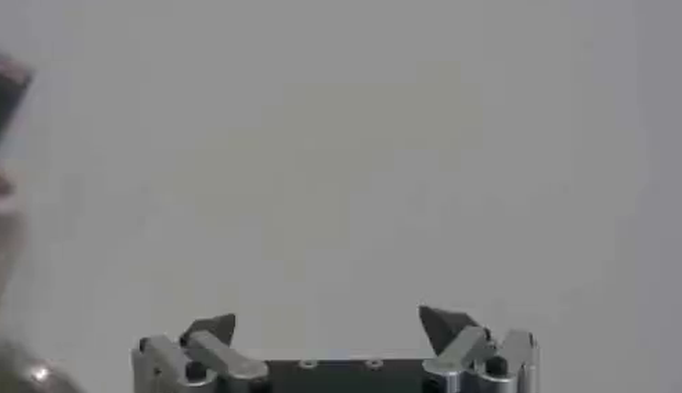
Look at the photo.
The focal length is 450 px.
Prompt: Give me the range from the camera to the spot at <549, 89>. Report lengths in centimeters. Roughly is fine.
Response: 48 centimeters.

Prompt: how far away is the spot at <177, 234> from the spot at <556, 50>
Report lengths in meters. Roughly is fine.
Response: 0.43 meters.

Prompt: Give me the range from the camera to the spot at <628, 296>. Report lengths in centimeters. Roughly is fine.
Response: 41 centimeters.

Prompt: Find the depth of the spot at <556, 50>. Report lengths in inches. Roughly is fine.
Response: 19 inches.

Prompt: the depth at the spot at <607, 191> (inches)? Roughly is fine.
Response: 17 inches.

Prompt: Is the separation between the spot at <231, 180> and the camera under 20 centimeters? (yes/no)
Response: No.

